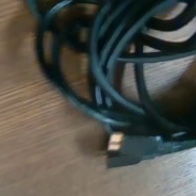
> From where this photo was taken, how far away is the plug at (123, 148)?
184 millimeters
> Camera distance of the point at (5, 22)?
178 millimeters
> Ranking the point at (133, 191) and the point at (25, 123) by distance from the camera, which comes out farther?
the point at (133, 191)
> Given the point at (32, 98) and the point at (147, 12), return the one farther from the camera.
the point at (32, 98)
